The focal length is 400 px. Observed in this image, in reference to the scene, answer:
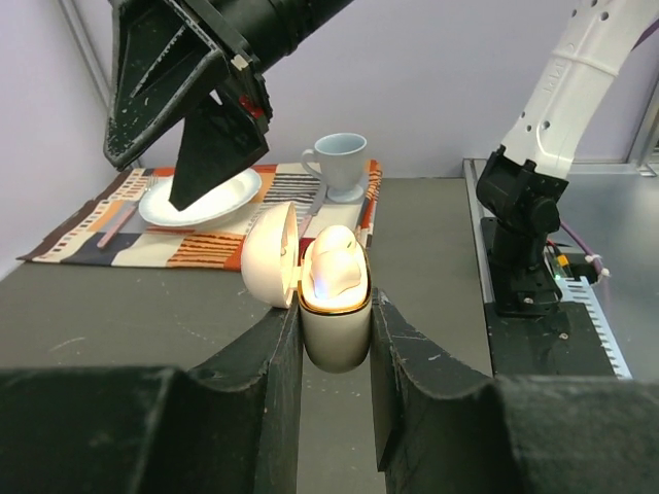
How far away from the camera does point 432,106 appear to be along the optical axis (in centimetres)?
73.5

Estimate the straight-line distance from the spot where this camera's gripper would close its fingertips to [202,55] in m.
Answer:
0.15

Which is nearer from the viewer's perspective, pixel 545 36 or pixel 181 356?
pixel 181 356

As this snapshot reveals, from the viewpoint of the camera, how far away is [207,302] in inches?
20.96

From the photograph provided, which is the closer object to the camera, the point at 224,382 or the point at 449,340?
the point at 224,382

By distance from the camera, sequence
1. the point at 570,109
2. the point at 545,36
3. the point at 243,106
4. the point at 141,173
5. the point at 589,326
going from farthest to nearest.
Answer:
the point at 141,173
the point at 545,36
the point at 589,326
the point at 570,109
the point at 243,106

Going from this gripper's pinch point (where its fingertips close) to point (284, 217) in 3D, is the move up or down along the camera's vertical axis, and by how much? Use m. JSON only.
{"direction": "up", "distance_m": 0.029}

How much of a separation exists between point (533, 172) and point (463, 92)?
1.191 feet

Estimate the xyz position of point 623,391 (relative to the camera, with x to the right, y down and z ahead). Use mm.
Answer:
(23, 12, 32)

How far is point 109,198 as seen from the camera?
79.2 cm

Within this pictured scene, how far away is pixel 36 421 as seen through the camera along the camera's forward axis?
0.03 m

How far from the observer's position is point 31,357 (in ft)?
1.58

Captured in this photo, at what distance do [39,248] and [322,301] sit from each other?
2.428 feet

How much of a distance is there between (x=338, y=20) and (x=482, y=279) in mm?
486

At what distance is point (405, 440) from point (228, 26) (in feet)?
0.79

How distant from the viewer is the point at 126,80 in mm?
209

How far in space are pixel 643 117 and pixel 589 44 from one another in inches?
17.31

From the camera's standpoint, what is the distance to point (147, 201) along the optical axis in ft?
2.30

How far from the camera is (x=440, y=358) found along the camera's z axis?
0.08 m

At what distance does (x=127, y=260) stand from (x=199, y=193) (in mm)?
389

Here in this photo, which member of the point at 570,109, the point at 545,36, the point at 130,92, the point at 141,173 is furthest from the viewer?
the point at 141,173

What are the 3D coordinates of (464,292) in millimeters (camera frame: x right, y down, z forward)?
(164, 57, 506)

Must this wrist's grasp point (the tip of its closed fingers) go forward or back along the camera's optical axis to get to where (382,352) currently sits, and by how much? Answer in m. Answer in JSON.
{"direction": "back", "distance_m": 0.056}

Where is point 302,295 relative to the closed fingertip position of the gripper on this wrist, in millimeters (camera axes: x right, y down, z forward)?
(-11, -5, -27)

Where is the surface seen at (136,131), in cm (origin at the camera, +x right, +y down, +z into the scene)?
(-10.2, -6.0, 20.6)

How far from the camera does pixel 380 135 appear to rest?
777mm
